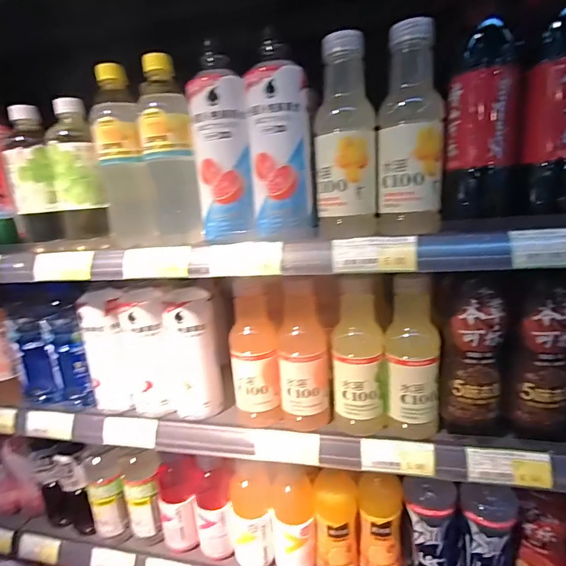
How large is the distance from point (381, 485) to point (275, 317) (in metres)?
0.293

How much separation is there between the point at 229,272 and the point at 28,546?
27.06 inches

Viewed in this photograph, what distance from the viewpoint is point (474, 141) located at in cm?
38.4

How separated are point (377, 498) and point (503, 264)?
37.7cm

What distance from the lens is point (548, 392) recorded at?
42.9cm

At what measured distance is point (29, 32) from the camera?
0.609 m

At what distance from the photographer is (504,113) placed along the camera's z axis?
1.225ft

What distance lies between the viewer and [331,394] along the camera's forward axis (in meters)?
0.523

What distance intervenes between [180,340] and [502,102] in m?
0.447

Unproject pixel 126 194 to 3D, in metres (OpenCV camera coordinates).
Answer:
(-0.194, -0.109, 0.486)

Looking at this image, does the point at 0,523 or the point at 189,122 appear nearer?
the point at 189,122

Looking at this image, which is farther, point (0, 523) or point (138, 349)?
point (0, 523)

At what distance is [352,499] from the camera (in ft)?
1.852

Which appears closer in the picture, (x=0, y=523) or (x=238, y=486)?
(x=238, y=486)

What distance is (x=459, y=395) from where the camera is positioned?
453 mm

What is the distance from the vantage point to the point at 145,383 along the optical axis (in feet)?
1.818

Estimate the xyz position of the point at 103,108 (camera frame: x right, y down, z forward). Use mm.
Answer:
(-212, -205, 468)

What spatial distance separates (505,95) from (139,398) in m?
0.574

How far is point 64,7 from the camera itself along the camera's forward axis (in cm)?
58.9

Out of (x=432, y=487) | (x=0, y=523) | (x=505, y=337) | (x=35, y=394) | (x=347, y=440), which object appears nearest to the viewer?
(x=505, y=337)

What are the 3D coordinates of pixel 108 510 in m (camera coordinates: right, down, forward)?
(-0.309, 0.404, 0.662)

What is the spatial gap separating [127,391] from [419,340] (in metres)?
0.419

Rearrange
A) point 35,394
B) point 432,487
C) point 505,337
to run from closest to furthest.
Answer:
point 505,337
point 432,487
point 35,394
